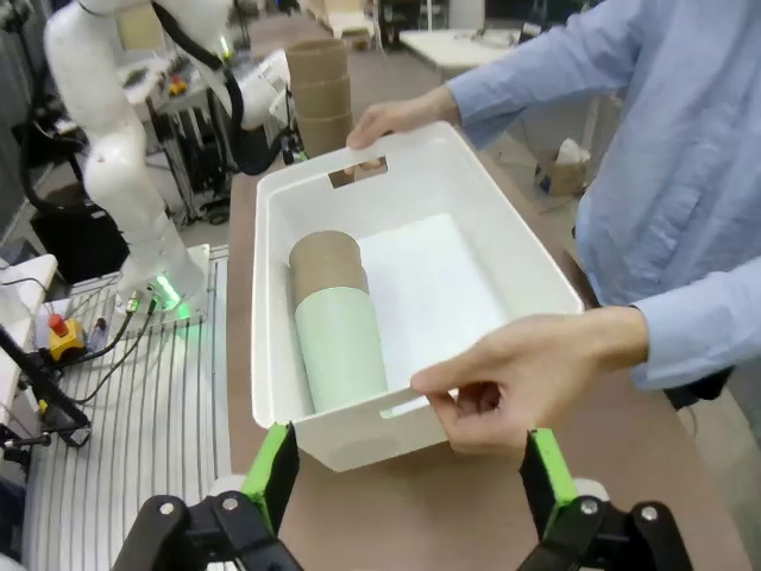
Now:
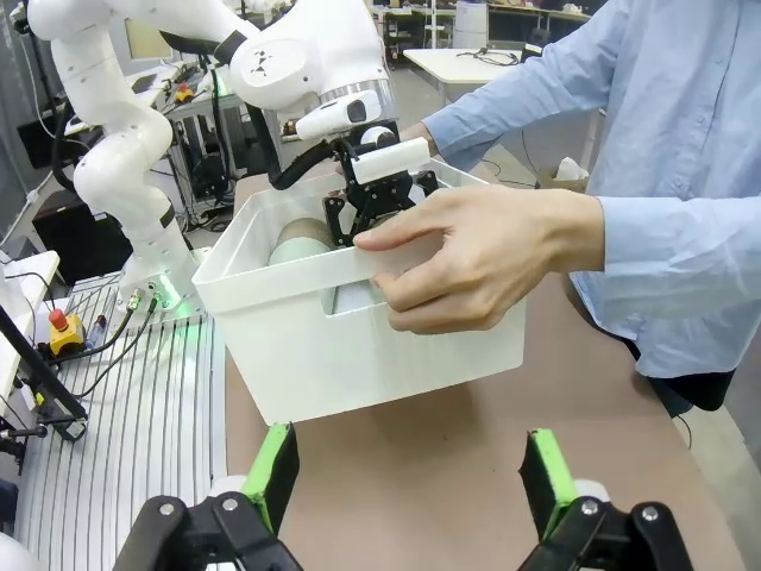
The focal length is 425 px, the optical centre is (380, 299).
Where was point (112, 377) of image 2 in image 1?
[114, 381]
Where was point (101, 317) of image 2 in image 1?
[101, 319]
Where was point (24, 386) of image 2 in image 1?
[28, 389]
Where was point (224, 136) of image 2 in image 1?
[219, 126]
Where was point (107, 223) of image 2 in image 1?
[105, 221]
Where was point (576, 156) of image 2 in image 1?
[576, 137]
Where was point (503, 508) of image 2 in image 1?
[507, 509]
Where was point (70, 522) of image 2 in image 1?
[79, 529]
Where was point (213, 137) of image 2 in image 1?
[209, 128]
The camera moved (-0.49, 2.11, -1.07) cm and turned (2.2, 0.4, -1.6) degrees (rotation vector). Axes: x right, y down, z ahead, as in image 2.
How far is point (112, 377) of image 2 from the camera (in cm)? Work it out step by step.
Same point in image 1: (114, 381)
Lens distortion: too large to triangulate
Depth by eye ≈ 74.9 cm
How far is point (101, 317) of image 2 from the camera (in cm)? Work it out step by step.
Same point in image 1: (101, 319)
Lens distortion: too large to triangulate
Depth by eye ≈ 84.6 cm
